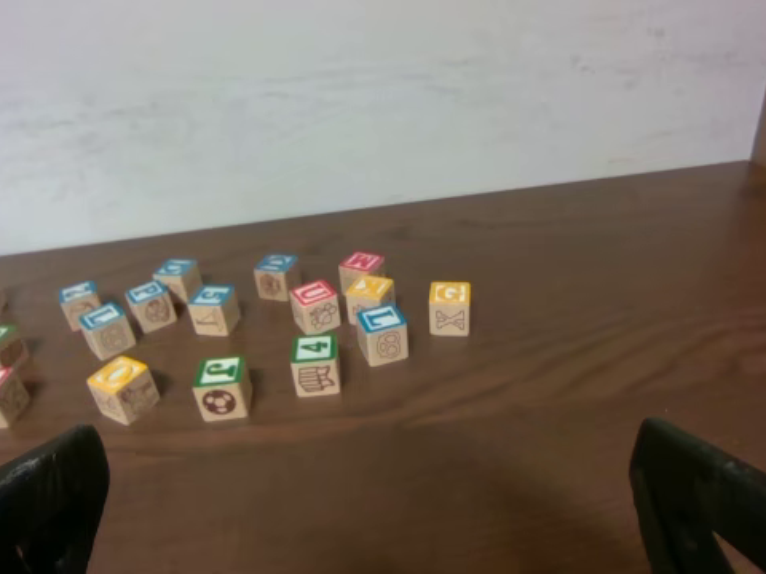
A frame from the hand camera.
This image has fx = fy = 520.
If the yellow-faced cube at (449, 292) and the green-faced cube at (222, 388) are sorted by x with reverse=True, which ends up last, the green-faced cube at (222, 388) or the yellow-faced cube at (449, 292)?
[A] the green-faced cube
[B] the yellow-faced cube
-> [A]
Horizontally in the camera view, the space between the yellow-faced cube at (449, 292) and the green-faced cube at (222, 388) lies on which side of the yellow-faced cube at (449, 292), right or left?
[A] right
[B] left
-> [B]
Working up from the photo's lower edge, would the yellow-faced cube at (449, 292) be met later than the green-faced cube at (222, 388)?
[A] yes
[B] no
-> [A]
